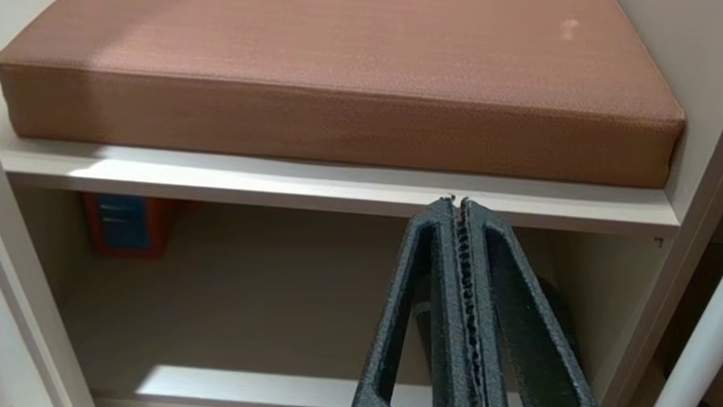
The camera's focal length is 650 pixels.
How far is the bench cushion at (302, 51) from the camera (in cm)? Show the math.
Real span ≈ 67.6 cm
Edges: (24, 28), (663, 81)
Span in the image = √((663 - 24)² + (81 - 28)²) = 641 px
Distance from the camera = focal length × real span / span in the image = 650 × 67.6 / 641 = 68.5 cm
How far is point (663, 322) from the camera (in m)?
0.729
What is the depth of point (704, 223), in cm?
63.6
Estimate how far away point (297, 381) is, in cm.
92.2
